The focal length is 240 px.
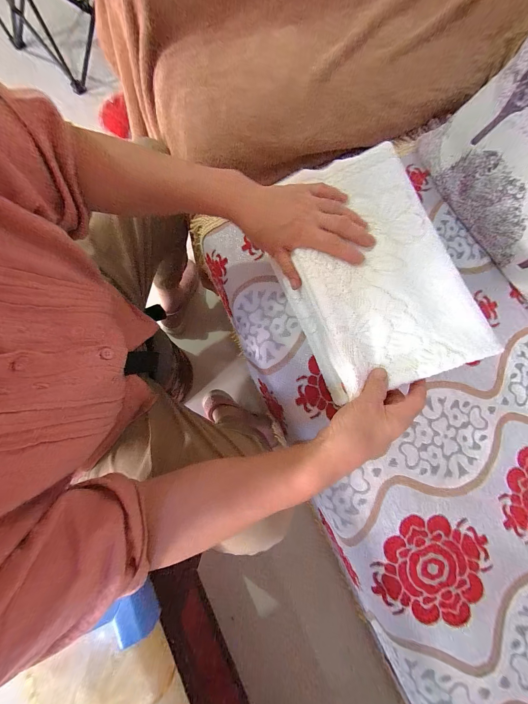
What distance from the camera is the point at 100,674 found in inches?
9.52

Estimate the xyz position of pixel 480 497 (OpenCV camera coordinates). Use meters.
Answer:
(0.328, 0.221, 0.367)

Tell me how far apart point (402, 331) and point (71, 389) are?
1.162 feet

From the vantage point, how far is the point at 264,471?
0.827ft

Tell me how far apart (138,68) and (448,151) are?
0.607 meters

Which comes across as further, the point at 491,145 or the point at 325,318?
the point at 491,145

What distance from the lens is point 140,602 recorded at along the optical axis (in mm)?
254

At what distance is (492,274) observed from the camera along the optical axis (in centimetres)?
44.7

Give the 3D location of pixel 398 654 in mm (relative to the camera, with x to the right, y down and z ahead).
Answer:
(197, 445, 356)

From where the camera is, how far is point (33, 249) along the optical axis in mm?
210

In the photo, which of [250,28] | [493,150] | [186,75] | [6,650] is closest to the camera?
[6,650]

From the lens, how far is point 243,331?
1.484 feet

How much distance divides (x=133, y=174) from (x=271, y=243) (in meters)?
0.172

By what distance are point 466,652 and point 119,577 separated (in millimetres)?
465

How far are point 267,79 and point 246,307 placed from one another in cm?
45.6

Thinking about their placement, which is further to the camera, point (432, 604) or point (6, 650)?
point (432, 604)

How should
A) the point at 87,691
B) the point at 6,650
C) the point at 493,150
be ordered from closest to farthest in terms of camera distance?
the point at 6,650 < the point at 87,691 < the point at 493,150

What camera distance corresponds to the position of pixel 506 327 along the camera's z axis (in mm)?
430

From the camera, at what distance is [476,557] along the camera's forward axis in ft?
1.150

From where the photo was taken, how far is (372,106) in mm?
482

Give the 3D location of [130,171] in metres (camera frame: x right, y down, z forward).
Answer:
(-0.148, -0.200, 0.268)

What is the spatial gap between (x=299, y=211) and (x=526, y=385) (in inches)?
18.86
